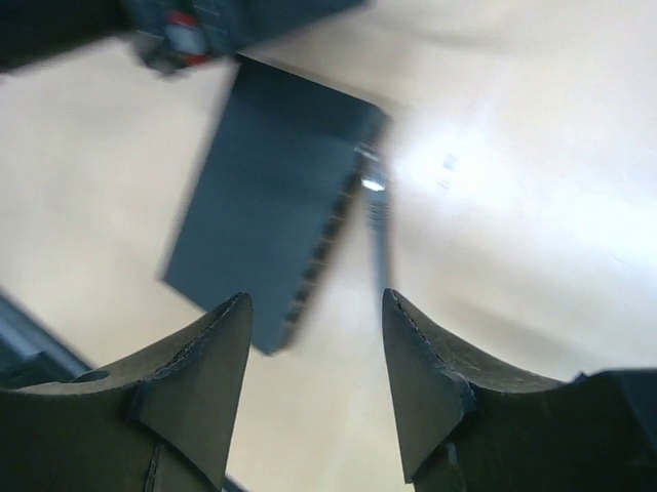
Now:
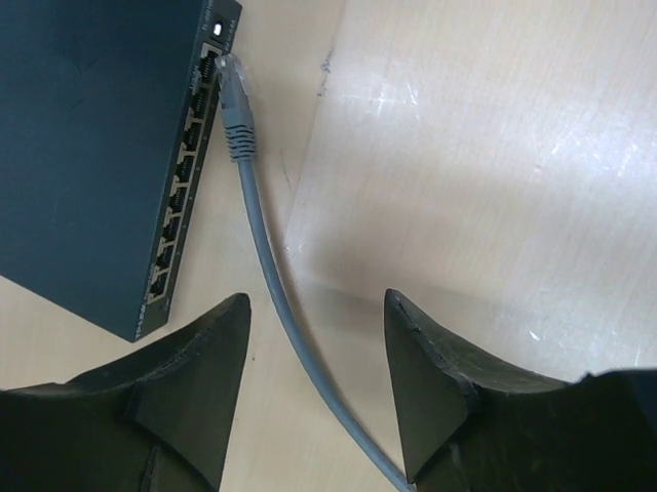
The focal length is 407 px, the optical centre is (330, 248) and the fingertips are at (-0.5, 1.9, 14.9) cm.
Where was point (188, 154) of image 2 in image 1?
[335, 218]
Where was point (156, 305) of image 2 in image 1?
[288, 330]
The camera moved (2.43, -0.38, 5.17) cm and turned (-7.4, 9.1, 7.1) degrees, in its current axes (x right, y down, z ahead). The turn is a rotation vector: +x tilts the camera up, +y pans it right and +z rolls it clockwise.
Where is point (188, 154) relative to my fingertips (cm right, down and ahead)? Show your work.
Same point in image 1: (335, 218)
Lens distortion: small
With the camera's turn undone = (335, 218) rotated by (7.4, -9.1, -7.1) degrees = (262, 167)
Disparity in x = 262 - 188 = 74 px
Pixels from centre = 262 - 330 = -68 px
Depth = (focal length × move right - pixels from centre × move ahead) / disparity = (407 × 2.43 - (-68) × 5.17) / 74 = (989.01 - (-351.56)) / 74 = 1340.57 / 74 = 18.1 cm
Right of the camera = (x - centre x) × depth / focal length = (188 - 330) × 18.1 / 407 = -6.3 cm
Down from the camera = (y - centre y) × depth / focal length = (154 - 248) × 18.1 / 407 = -4.2 cm
Offset = (right, down, depth) - fingertips = (-6.3, -4.2, 18.1) - (-0.5, 1.9, 14.9) = (-5.8, -6.1, 3.2) cm
Would the fingertips close on that exact spot? no
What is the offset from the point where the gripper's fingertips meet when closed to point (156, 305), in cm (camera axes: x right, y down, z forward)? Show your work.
Same point in image 1: (288, 330)
Lens distortion: small
With the camera's turn undone = (288, 330) rotated by (7.4, -9.1, -7.1) degrees = (230, 287)
Disparity in x = 230 - 156 = 74 px
Pixels from centre = 230 - 330 = -100 px
Depth = (focal length × move right - pixels from centre × move ahead) / disparity = (407 × 2.43 - (-100) × 5.17) / 74 = (989.01 - (-517)) / 74 = 1506.01 / 74 = 20.4 cm
Right of the camera = (x - centre x) × depth / focal length = (156 - 330) × 20.4 / 407 = -8.7 cm
Down from the camera = (y - centre y) × depth / focal length = (305 - 248) × 20.4 / 407 = 2.9 cm
Offset = (right, down, depth) - fingertips = (-8.7, 2.9, 20.4) - (-0.5, 1.9, 14.9) = (-8.2, 1.0, 5.5) cm
Would the fingertips close on that exact spot? no
